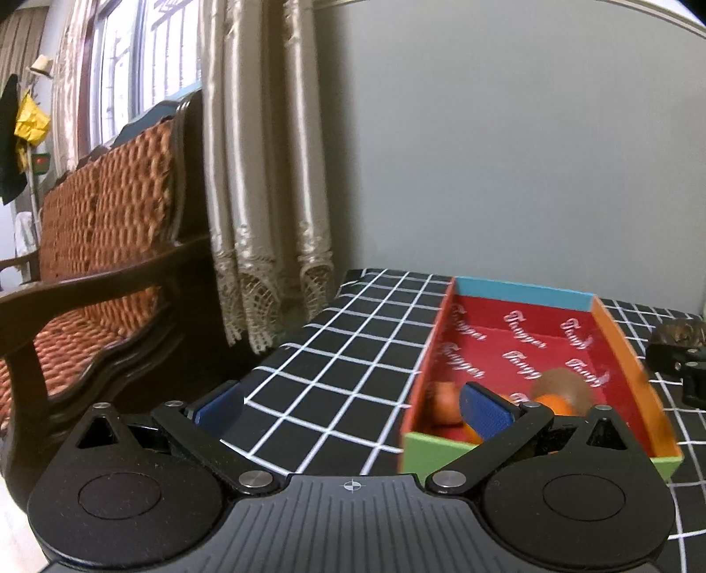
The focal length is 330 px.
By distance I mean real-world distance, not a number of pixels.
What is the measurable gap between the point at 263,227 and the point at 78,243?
0.863 m

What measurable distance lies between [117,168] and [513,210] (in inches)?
36.87

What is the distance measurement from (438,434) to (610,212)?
0.457 m

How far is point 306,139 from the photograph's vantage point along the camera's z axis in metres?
0.502

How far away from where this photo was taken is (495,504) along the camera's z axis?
1.94 inches

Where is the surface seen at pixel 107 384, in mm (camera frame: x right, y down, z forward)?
(-441, 146, 456)

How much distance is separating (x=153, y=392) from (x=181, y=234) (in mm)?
318

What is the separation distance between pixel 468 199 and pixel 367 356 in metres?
0.335

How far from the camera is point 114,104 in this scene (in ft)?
3.911

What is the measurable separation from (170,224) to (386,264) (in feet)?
1.463

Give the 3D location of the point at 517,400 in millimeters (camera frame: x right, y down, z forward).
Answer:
(135, 80, 238)

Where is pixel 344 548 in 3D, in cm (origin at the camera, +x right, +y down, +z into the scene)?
(-0.1, 3.9, 4.2)

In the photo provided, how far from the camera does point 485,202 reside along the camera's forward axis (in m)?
0.486

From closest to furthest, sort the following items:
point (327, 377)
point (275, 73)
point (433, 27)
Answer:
point (327, 377), point (433, 27), point (275, 73)

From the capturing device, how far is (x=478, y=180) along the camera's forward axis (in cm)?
47.8

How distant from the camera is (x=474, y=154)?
46.4 cm

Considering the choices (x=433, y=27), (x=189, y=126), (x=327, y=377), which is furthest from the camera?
(x=189, y=126)

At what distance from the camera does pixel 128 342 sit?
521 millimetres

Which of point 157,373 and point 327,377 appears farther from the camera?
point 157,373

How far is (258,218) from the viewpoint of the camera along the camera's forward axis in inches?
20.05

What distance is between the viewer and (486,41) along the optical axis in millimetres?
371

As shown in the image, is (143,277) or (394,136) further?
(394,136)
